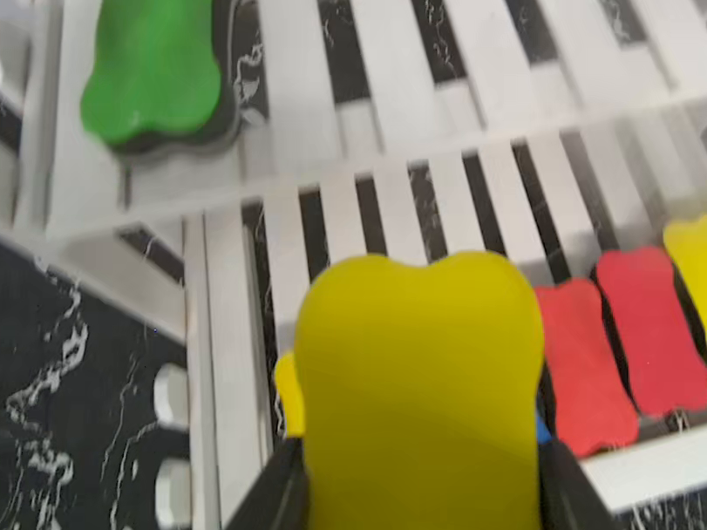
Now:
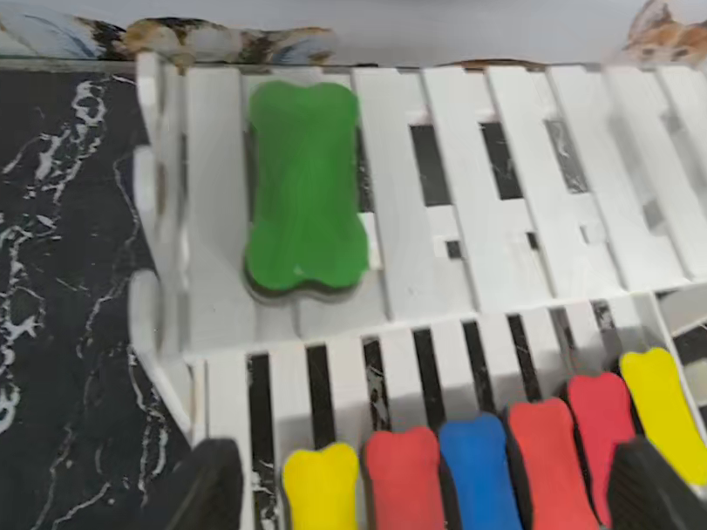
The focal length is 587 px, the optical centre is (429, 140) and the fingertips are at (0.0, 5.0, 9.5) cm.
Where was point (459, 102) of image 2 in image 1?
out of view
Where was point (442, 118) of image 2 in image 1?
out of view
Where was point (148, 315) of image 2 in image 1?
out of view
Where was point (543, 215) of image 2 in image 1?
[474, 42]
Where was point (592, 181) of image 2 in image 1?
out of view
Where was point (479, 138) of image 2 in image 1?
out of view
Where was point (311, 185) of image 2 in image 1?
[158, 29]
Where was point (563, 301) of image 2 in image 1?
[498, 134]
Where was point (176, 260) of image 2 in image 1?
[41, 135]
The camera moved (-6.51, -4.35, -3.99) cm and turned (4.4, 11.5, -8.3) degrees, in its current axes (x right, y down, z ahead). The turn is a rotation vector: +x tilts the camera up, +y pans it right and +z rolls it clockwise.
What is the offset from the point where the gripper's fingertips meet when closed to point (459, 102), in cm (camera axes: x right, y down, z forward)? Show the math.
Match in image 1: out of view, so can't triangulate
Depth by eye ≈ 24.8 cm
Right of the camera = (x - centre x) × depth / focal length = (459 - 429) × 24.8 / 587 = 1.3 cm
Down from the camera = (y - centre y) × depth / focal length = (102 - 140) × 24.8 / 587 = -1.6 cm
Offset = (right, down, depth) - fingertips = (1.3, -1.6, 24.8) - (0.0, 5.0, 9.5) = (1.3, -6.6, 15.3) cm
Between the fingers? no
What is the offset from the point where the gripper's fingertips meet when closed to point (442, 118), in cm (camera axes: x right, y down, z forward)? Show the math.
Match in image 1: out of view, so can't triangulate
Depth by eye ≈ 24.2 cm
Right of the camera = (x - centre x) × depth / focal length = (442 - 429) × 24.2 / 587 = 0.5 cm
Down from the camera = (y - centre y) × depth / focal length = (118 - 140) × 24.2 / 587 = -0.9 cm
Offset = (right, down, depth) - fingertips = (0.5, -0.9, 24.2) - (0.0, 5.0, 9.5) = (0.5, -5.9, 14.7) cm
Between the fingers? no
